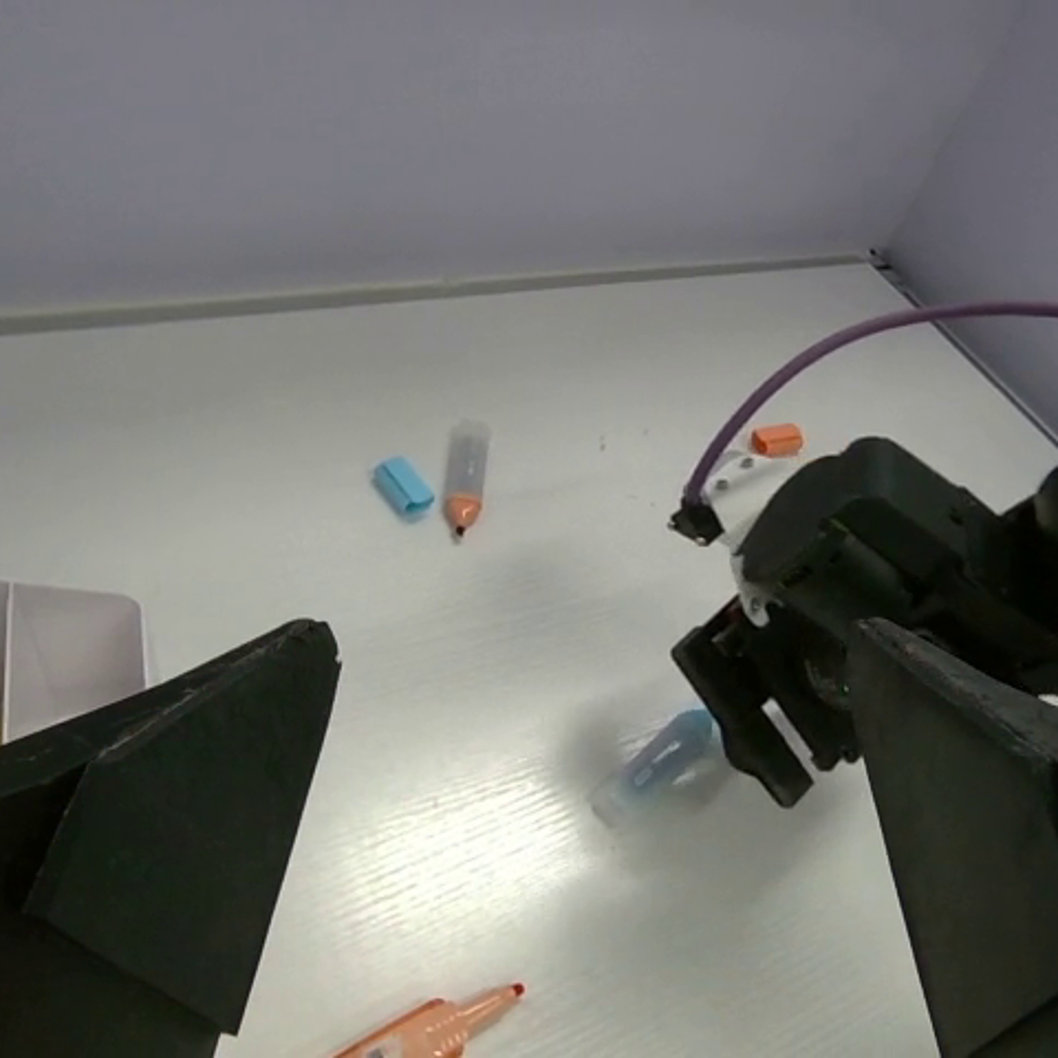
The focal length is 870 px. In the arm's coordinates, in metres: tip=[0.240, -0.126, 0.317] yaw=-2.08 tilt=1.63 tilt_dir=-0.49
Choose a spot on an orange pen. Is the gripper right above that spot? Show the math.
Orange pen: pixel (430, 1023)
Spot straight below the gripper: (424, 1048)
Gap right in the picture ≈ 0.001 m
Gap up in the picture ≈ 0.007 m
Picture right, in the arm's axes = (cos(yaw), sin(yaw)) = (cos(-2.08), sin(-2.08)) = (-0.487, -0.873)
Picture up, in the arm's axes = (-sin(yaw), cos(yaw)) = (0.873, -0.487)
Move = gap right × picture right + gap up × picture up = 0.001 × (-0.487, -0.873) + 0.007 × (0.873, -0.487) = (0.006, -0.004) m
Target = tip + move = (0.240, -0.126) + (0.006, -0.004) = (0.246, -0.130) m
Length of the move = √(0.006² + (-0.004)²) = 0.007 m
Lined up (within 0.02 m)? 0.007 < 0.02, so yes
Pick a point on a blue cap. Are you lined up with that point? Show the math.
Blue cap: pixel (402, 486)
Spot straight below the gripper: (424, 1048)
Gap right in the picture ≈ -0.063 m
Gap up in the picture ≈ 0.312 m
Picture right, in the arm's axes = (cos(yaw), sin(yaw)) = (cos(-2.08), sin(-2.08)) = (-0.487, -0.873)
Picture up, in the arm's axes = (-sin(yaw), cos(yaw)) = (0.873, -0.487)
Move = gap right × picture right + gap up × picture up = -0.063 × (-0.487, -0.873) + 0.312 × (0.873, -0.487) = (0.303, -0.097) m
Target = tip + move = (0.240, -0.126) + (0.303, -0.097) = (0.543, -0.223) m
Length of the move = √(0.303² + (-0.097)²) = 0.318 m
Lined up (within 0.02 m)? 0.318 ≥ 0.02, so no
